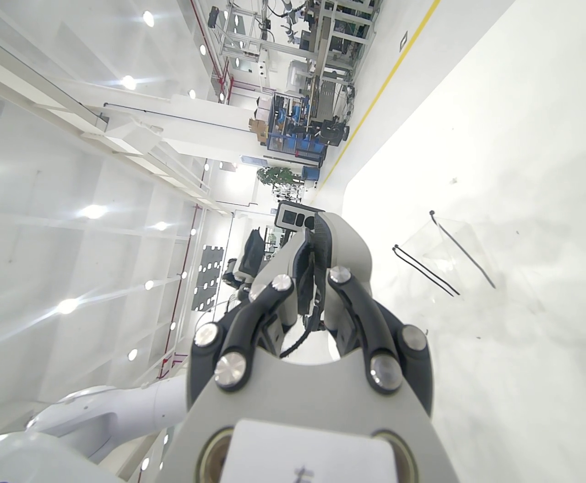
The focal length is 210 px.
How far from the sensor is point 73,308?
3.726 m

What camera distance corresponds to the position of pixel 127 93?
408.5cm

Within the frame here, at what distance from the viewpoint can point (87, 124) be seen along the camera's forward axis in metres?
3.645

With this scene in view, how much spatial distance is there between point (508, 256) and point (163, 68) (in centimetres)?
683.0

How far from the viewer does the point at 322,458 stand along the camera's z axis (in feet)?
0.145

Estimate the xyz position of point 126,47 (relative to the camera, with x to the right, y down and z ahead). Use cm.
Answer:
(-354.8, -342.8, 390.7)

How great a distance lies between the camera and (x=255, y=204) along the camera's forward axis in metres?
6.797

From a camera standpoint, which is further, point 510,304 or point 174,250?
point 174,250

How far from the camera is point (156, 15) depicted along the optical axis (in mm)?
4212

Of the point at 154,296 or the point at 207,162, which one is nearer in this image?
the point at 154,296

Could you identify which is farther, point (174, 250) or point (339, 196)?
point (174, 250)

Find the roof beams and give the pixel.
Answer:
(55, 93)

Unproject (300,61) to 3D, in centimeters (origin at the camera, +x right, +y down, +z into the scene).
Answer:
(-20.7, -321.5, 396.5)

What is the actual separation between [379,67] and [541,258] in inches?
127.53

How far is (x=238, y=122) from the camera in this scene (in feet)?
15.890

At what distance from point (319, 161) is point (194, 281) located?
17.683ft

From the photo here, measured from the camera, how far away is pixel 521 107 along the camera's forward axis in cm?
20.2

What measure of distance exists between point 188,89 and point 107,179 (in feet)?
9.864
